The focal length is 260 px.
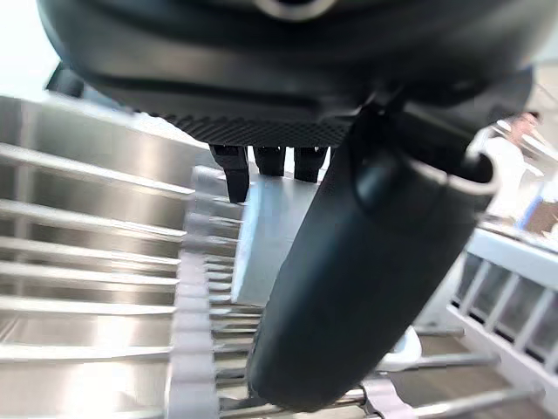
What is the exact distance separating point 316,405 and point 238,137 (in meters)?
0.079

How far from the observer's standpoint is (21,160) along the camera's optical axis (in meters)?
0.205

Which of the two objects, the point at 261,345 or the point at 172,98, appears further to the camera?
the point at 261,345

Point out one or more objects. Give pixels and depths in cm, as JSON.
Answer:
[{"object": "cup", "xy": [267, 236], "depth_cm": 11.2}]

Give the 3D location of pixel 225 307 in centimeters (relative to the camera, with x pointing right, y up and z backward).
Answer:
(-3.7, -4.7, -14.4)

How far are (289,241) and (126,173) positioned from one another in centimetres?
20.3

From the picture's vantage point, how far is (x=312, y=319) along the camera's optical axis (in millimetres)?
55

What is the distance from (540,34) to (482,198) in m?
0.024

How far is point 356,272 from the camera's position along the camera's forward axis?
0.157 feet

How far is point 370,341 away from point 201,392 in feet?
0.261

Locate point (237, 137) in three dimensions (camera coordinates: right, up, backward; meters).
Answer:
(-0.016, 0.026, -0.080)

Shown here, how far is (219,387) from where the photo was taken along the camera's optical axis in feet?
0.358

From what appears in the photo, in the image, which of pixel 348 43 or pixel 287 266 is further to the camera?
pixel 287 266

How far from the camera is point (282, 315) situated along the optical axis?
0.061 metres

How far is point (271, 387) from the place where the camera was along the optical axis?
69mm

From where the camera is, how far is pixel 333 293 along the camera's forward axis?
0.051 m

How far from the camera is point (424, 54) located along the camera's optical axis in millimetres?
37
